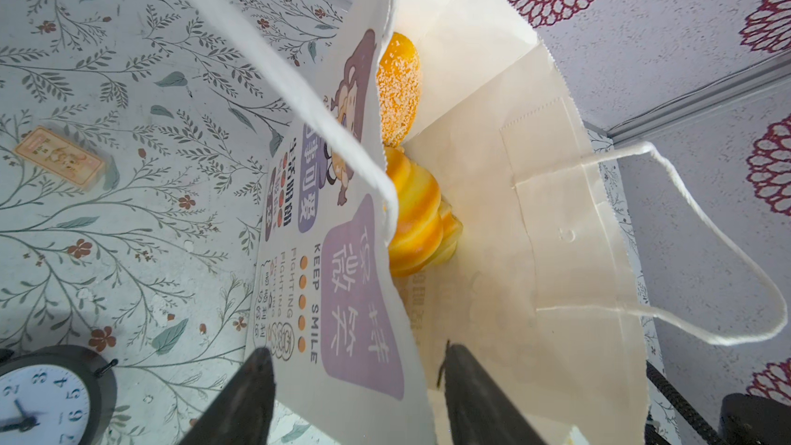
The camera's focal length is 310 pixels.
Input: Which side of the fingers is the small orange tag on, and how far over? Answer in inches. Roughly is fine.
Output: left: 10in
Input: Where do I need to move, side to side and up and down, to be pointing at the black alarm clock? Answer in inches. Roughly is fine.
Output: left: 9in, down: 6in
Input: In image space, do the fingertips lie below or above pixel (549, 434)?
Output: above
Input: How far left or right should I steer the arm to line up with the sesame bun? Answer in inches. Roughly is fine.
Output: right: 1in
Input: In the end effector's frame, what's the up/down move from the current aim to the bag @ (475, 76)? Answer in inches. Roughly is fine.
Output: up: 2in
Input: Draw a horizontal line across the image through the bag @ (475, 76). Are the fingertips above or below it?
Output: below
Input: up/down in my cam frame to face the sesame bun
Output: up
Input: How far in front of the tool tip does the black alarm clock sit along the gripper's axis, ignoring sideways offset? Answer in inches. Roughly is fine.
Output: 3in
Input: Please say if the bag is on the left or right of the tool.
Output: right
